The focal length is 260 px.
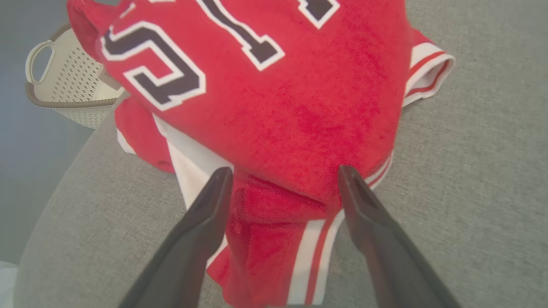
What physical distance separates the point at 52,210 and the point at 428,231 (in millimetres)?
231

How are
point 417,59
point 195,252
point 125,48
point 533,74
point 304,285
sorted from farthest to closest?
1. point 533,74
2. point 417,59
3. point 304,285
4. point 125,48
5. point 195,252

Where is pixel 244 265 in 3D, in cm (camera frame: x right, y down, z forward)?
(-1.2, 4.9, 11.9)

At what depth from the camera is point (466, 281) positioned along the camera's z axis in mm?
125

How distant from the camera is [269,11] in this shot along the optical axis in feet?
0.316

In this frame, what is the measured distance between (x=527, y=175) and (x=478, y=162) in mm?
26

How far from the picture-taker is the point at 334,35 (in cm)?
9.9

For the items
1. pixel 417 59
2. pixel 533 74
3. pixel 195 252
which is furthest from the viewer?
pixel 533 74

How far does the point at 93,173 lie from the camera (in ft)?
0.605

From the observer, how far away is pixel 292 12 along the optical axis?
9.7cm

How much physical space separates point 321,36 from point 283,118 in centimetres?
3.6

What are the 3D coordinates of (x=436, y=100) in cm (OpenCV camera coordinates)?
(10.5, -3.4, 16.2)

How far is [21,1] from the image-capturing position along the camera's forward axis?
3.137 feet

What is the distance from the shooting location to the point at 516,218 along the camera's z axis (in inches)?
5.12

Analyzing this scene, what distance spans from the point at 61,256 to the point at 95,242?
2.3cm

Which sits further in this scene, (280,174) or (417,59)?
(417,59)

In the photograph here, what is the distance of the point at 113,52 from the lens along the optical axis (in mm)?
96

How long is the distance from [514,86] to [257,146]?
0.591 ft

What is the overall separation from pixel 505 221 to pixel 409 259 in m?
0.112

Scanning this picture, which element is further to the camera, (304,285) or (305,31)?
(304,285)

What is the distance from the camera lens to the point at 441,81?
0.537 feet

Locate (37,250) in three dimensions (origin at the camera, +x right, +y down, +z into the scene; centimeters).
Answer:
(-14.7, 6.0, 17.1)

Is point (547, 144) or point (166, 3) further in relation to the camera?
point (547, 144)
